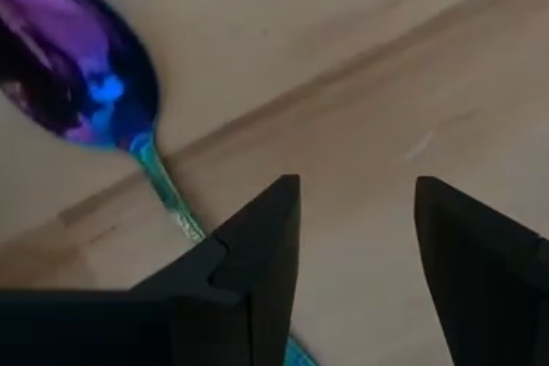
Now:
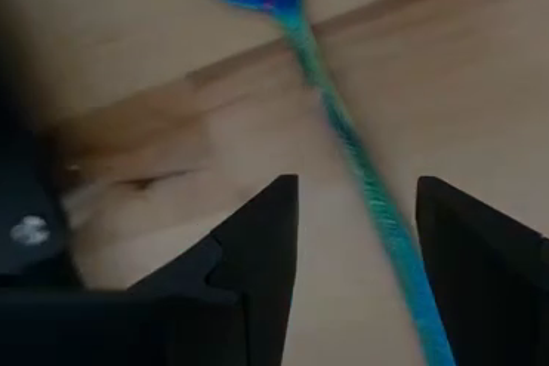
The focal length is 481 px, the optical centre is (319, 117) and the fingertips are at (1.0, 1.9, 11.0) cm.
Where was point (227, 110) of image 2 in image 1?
[100, 241]
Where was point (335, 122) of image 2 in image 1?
[193, 236]
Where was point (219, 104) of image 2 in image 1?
[92, 236]
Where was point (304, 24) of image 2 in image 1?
[156, 157]
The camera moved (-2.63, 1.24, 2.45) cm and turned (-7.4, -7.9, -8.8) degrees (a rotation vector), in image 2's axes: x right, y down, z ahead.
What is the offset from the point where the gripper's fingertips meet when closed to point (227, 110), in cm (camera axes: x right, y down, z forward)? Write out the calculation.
Same point in image 1: (100, 241)
Lens distortion: small
Corrected for the turn = (100, 241) rotated by (7.4, 7.9, 8.8) degrees = (169, 145)
Parallax in x = 169 - 227 = -58 px
Pixels from centre = 169 - 319 = -150 px
Depth = (focal length * move right - pixels from centre * move ahead) / parallax = (481 * (-2.63) - (-150) * 2.45) / (-58) = (-1265.03 - (-367.5)) / (-58) = -897.53 / (-58) = 15.5 cm
Right of the camera = (x - centre x) * depth / focal length = (227 - 319) * 15.5 / 481 = -3.0 cm
Down from the camera = (y - centre y) * depth / focal length = (110 - 117) * 15.5 / 481 = -0.2 cm
Offset = (right, down, depth) - fingertips = (-3.0, -0.2, 15.5) - (1.0, 1.9, 11.0) = (-4.0, -2.1, 4.5) cm
If I closed now, would that point be between the fingertips? no
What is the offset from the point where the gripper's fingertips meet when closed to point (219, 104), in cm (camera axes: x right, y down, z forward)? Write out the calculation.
Same point in image 1: (92, 236)
Lens distortion: small
Corrected for the turn = (92, 236) rotated by (7.4, 7.9, 8.8) degrees = (162, 139)
Parallax in x = 162 - 219 = -57 px
Pixels from centre = 162 - 319 = -157 px
Depth = (focal length * move right - pixels from centre * move ahead) / parallax = (481 * (-2.63) - (-157) * 2.45) / (-57) = (-1265.03 - (-384.65)) / (-57) = -880.38 / (-57) = 15.4 cm
Right of the camera = (x - centre x) * depth / focal length = (219 - 319) * 15.4 / 481 = -3.2 cm
Down from the camera = (y - centre y) * depth / focal length = (104 - 117) * 15.4 / 481 = -0.4 cm
Offset = (right, down, depth) - fingertips = (-3.2, -0.4, 15.4) - (1.0, 1.9, 11.0) = (-4.2, -2.3, 4.4) cm
If I closed now, would that point be between the fingertips? no
